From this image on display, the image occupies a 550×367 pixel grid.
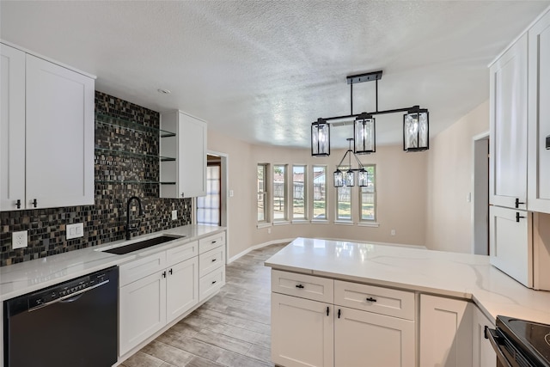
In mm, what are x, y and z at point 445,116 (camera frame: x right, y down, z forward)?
(2359, -927, 3115)

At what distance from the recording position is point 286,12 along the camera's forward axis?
122 cm

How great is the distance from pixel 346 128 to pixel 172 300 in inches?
136

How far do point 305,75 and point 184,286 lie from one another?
252 cm

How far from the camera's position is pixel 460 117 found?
124 inches

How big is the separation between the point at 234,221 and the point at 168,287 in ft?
7.76

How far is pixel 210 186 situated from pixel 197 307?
252cm

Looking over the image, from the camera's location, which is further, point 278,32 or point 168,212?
point 168,212

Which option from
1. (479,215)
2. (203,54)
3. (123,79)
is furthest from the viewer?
(479,215)

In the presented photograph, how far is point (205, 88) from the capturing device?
7.20 feet

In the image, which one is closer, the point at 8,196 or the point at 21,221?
the point at 8,196

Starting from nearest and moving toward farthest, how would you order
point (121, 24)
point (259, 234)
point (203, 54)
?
1. point (121, 24)
2. point (203, 54)
3. point (259, 234)

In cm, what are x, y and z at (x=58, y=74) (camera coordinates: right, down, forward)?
(-167, -84, 174)

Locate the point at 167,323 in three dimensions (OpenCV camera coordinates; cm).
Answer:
(-111, 144, 231)

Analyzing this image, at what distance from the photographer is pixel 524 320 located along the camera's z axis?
3.54 feet

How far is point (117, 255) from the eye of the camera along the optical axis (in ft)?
6.40

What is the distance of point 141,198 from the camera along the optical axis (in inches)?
107

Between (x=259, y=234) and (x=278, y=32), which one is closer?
(x=278, y=32)

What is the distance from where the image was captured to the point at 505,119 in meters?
1.49

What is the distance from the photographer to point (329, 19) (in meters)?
1.27

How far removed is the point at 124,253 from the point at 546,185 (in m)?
3.22

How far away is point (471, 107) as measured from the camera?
8.93 feet

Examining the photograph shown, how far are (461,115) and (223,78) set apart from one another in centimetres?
317
